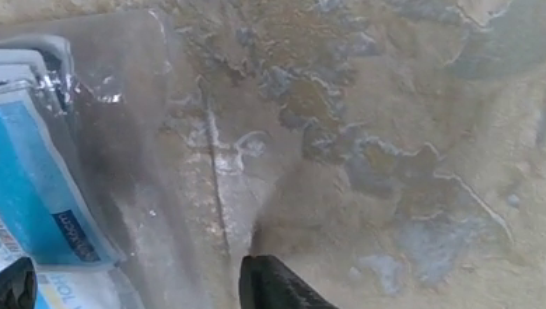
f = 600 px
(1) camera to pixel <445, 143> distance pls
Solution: 13.6 centimetres
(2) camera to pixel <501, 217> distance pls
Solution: 14.3 centimetres
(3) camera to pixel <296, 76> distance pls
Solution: 13.2 centimetres
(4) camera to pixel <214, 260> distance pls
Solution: 15.6 centimetres
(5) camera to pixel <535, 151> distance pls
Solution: 13.5 centimetres
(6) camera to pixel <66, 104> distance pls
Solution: 13.5 centimetres
